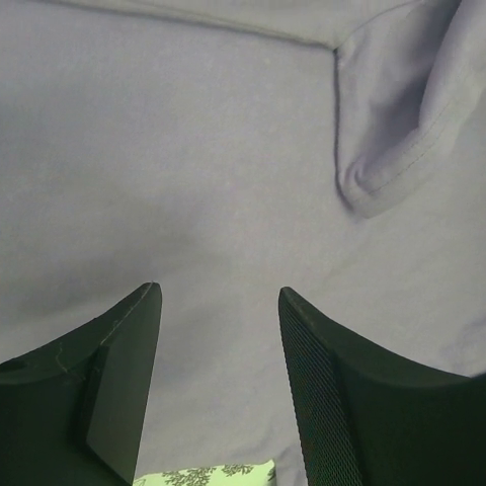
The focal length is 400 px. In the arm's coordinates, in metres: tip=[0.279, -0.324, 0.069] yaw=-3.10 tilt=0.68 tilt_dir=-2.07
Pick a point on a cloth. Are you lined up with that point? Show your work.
Cloth: at (96, 152)
Going straight down, the gripper lands at: (178, 254)
Gap right in the picture ~ -0.034 m
Gap up in the picture ~ 0.050 m
Picture right, in the arm's axes = (cos(yaw), sin(yaw)) = (cos(-3.10), sin(-3.10)) = (-0.999, -0.042)
Picture up, in the arm's axes = (-sin(yaw), cos(yaw)) = (0.042, -0.999)
Move = gap right * picture right + gap up * picture up = -0.034 * (-0.999, -0.042) + 0.050 * (0.042, -0.999) = (0.036, -0.049) m
Target = tip + move = (0.279, -0.324) + (0.036, -0.049) = (0.315, -0.373) m
Distance to move = sqrt(0.036**2 + (-0.049)**2) = 0.061 m
Lined up (within 0.02 m)? 0.061 >= 0.02, so no
